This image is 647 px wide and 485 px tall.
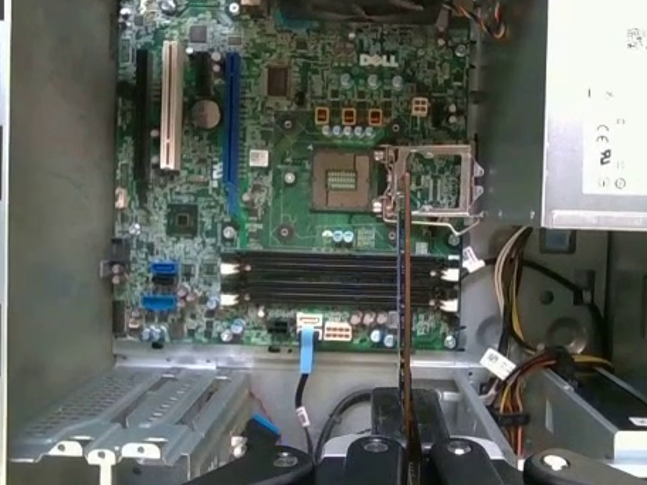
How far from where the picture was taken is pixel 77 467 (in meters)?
0.367

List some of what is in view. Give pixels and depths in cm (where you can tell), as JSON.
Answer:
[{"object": "ram", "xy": [403, 298]}, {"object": "power supply", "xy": [627, 99], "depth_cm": 23.8}, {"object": "CPU socket", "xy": [344, 183], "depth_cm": 38.9}]

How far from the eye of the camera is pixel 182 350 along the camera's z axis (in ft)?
1.359

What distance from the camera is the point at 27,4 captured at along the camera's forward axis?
302 mm

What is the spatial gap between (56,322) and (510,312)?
291 millimetres

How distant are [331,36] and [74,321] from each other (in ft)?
0.824

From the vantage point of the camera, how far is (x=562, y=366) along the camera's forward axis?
331 millimetres

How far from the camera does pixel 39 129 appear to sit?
31.6cm

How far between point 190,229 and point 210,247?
0.019 metres

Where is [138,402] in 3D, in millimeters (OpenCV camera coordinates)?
(-108, 93, 337)

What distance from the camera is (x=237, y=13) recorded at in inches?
15.34

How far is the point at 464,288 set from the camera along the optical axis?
397 millimetres

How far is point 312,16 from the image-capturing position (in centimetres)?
33.2

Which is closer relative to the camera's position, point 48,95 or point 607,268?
point 48,95

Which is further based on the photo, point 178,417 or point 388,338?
point 388,338

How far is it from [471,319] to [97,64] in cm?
30.9

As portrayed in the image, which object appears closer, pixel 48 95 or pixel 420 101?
pixel 48 95

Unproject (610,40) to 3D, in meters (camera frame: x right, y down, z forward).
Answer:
(0.128, -0.090, 0.237)
